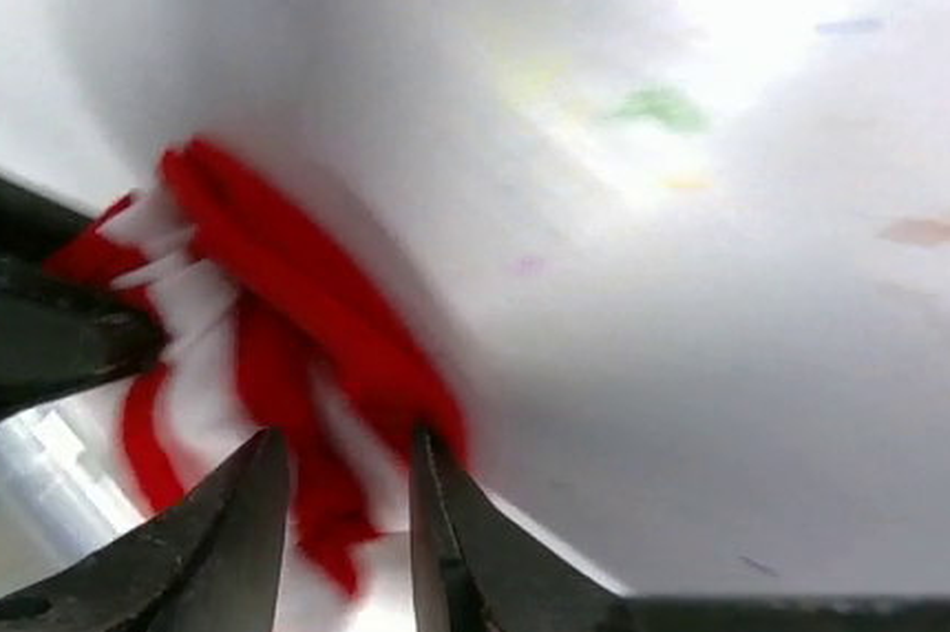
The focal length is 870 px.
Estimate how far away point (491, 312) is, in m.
0.129
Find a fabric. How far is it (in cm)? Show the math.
Position in the image: (283, 336)
Opposite edges: (108, 211), (372, 540)
Apparent size = sqrt((372 - 108)^2 + (540 - 211)^2) = 422 px
True size: about 7.8 cm
Distance from the camera = focal length * true size / apparent size = 870 * 7.8 / 422 = 16.1 cm
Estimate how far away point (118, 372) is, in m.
0.157
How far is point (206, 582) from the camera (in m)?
0.086
